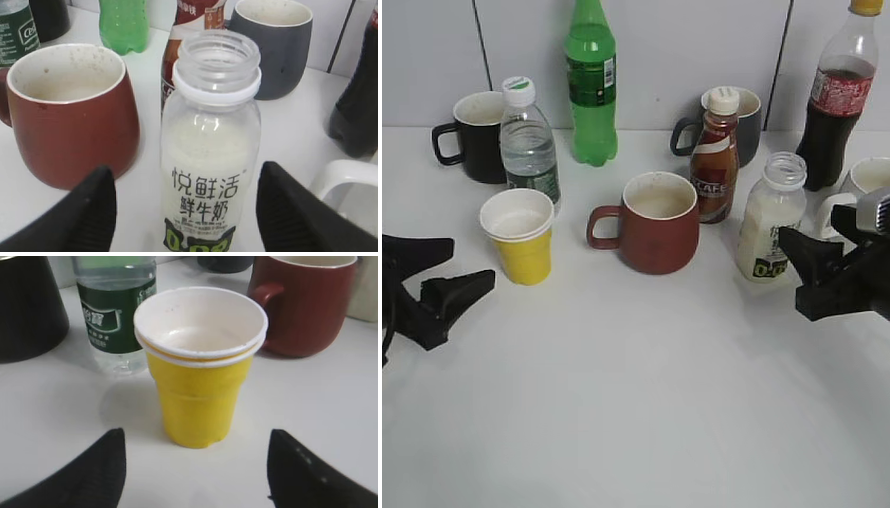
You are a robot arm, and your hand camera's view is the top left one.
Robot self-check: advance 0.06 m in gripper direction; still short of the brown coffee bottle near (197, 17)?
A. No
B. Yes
B

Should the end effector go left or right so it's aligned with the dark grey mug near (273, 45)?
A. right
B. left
A

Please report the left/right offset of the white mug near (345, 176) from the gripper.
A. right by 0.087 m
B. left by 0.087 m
A

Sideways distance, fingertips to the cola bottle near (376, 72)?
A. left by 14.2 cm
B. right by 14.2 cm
B

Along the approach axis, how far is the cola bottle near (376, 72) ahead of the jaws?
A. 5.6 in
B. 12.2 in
A

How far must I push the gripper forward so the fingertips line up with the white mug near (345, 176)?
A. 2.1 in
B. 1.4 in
A

